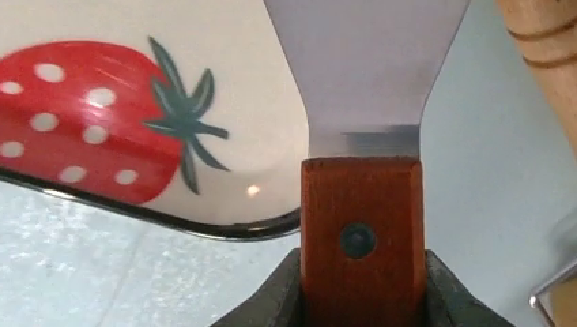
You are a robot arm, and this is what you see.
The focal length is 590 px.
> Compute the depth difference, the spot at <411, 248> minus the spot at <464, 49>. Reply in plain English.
Something like -7.5 cm.
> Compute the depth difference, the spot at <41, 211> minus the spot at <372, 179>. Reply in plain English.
Something like 13.4 cm.
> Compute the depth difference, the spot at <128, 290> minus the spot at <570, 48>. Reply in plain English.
Something like 12.4 cm.
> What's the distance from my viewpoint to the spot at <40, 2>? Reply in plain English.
18.6 cm.
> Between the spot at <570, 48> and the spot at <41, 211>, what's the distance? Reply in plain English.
Around 20.4 cm, point to point.
